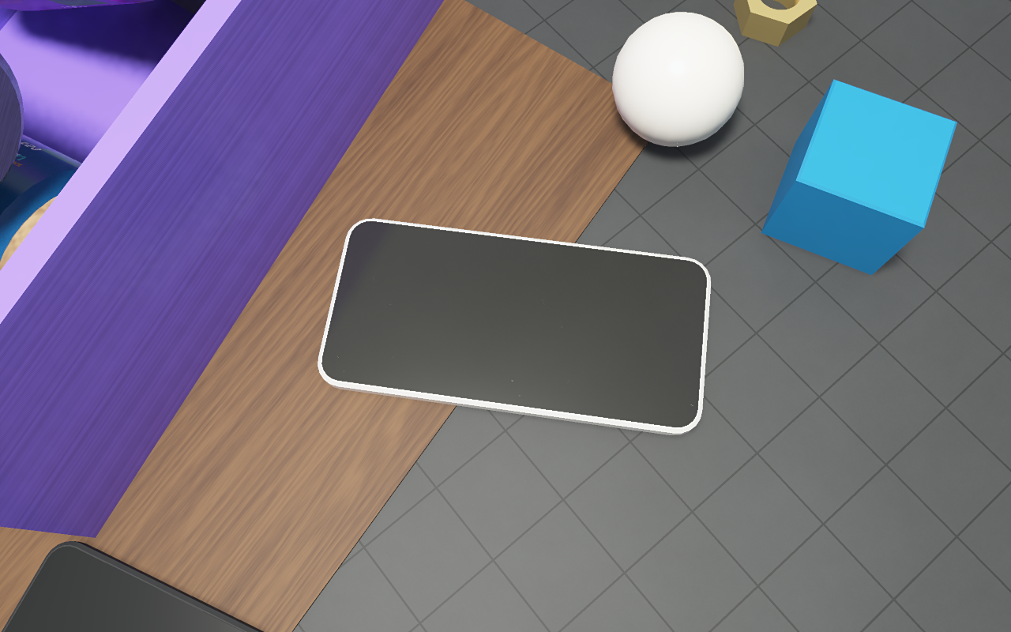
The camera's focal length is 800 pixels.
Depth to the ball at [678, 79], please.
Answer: 325mm from the camera.
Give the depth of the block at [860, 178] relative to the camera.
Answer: Roughly 311mm.
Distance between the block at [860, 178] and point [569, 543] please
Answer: About 184mm.
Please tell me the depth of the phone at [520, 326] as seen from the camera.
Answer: Around 338mm.
